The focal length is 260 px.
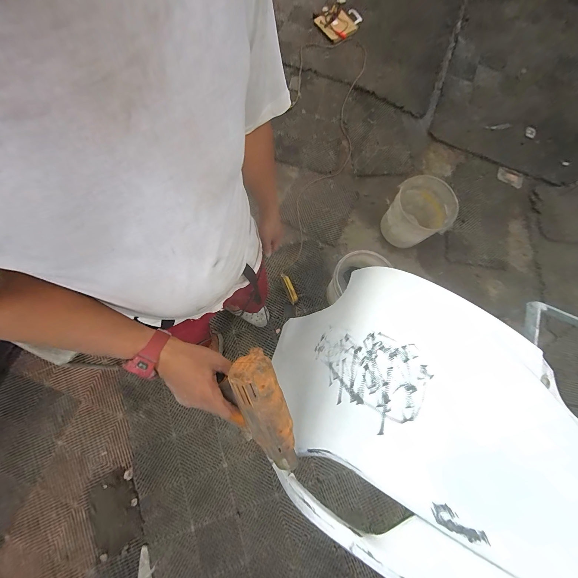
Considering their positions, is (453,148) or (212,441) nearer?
(212,441)

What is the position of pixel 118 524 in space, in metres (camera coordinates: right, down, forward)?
(-0.776, 1.070, 1.181)

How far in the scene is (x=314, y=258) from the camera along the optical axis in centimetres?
154.1

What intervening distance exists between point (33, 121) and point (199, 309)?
343 millimetres

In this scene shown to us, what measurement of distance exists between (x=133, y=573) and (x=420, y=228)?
2.13 m

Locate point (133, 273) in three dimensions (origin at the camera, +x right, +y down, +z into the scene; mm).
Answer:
(-180, -18, 302)

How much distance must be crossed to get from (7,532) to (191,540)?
82.1 centimetres

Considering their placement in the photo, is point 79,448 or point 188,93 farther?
point 79,448

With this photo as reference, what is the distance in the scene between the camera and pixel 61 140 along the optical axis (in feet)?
0.56

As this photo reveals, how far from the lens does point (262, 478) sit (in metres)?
1.26

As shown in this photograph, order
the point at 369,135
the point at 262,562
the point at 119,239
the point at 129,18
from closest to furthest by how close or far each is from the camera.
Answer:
the point at 129,18, the point at 119,239, the point at 262,562, the point at 369,135

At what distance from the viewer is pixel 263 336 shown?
1.42 m

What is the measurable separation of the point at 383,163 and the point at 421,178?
0.40 meters

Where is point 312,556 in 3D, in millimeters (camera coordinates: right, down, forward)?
(110, 1226, 1193)

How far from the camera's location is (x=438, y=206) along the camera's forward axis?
143.1 cm

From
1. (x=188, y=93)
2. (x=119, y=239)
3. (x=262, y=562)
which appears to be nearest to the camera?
(x=188, y=93)

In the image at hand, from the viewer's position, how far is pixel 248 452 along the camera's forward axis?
4.232 ft

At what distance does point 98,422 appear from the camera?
4.239 ft

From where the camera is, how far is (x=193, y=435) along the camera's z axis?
1.29 m

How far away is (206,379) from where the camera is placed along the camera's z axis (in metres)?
0.41

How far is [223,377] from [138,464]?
1.23 metres

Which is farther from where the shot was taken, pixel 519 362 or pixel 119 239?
pixel 519 362

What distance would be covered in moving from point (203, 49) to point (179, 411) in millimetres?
1475
